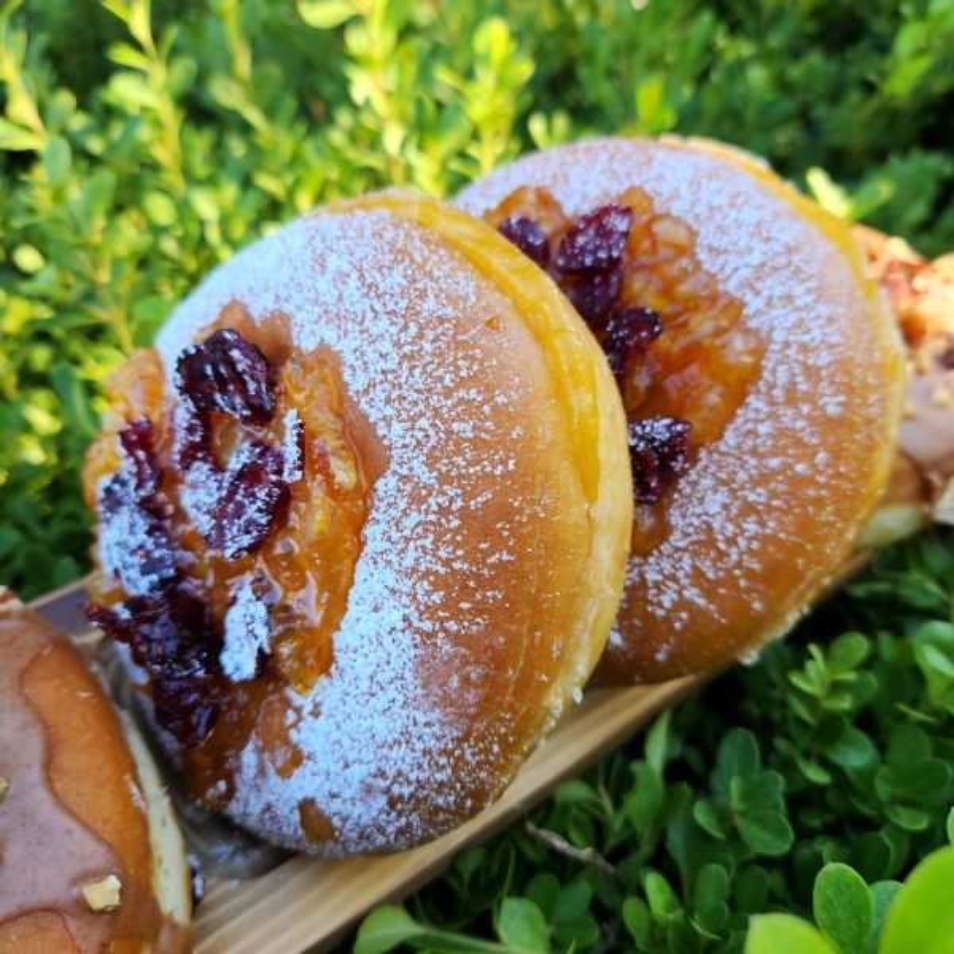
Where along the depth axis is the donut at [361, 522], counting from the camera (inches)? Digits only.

7.4

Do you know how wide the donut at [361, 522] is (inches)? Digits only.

3.6

